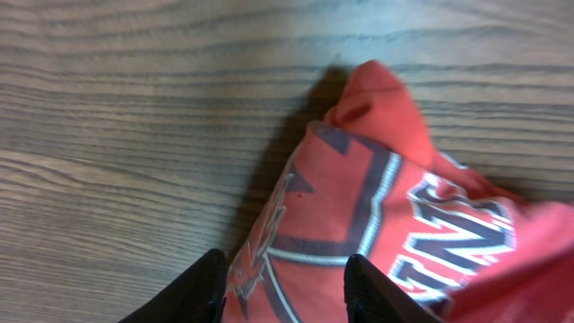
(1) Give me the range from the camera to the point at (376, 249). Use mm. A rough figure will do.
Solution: 120 mm
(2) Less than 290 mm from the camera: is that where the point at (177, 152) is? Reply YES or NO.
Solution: YES
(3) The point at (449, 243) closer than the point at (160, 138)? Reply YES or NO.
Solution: YES
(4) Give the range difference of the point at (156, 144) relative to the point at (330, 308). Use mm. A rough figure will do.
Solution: 53 mm
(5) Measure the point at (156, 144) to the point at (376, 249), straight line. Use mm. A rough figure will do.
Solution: 135 mm
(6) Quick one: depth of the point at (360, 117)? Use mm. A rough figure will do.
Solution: 132 mm
